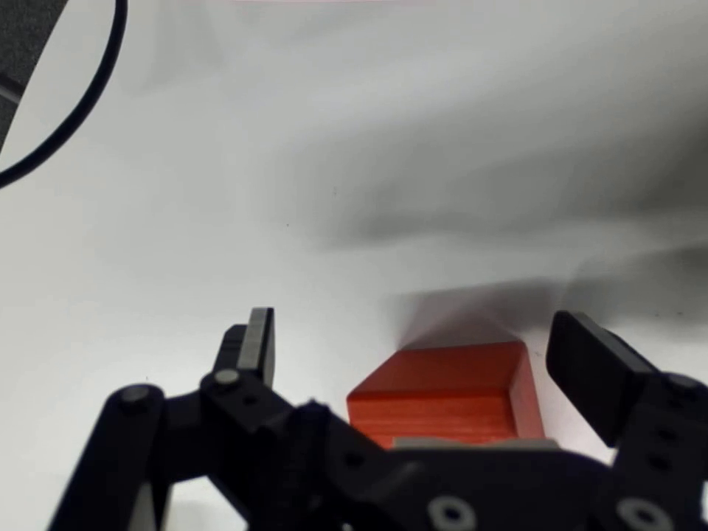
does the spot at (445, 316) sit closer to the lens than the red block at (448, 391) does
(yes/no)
no

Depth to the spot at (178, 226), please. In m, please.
0.246 metres

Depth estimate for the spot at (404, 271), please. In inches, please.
7.9 inches

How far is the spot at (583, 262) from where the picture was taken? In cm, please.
17.5 centimetres

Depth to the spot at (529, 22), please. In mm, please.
172 millimetres

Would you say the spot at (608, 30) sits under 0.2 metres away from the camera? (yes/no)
yes

